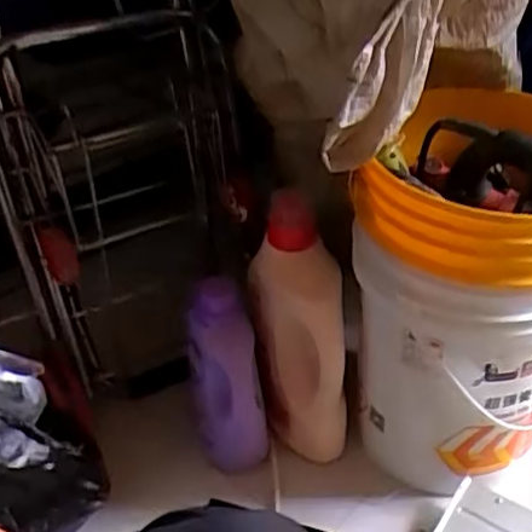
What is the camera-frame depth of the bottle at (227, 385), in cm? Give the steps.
Opposite edges: (210, 277), (238, 471)
True size across the view ≈ 25.1 cm
Apparent size = sqrt((238 - 210)^2 + (471 - 277)^2) = 196 px
Focal length ≈ 730 px
Depth = focal length * true size / apparent size = 730 * 25.1 / 196 = 93.5 cm
